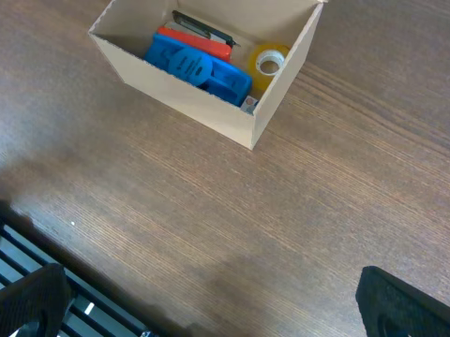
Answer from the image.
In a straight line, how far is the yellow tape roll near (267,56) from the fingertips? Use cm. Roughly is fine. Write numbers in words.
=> thirty-four centimetres
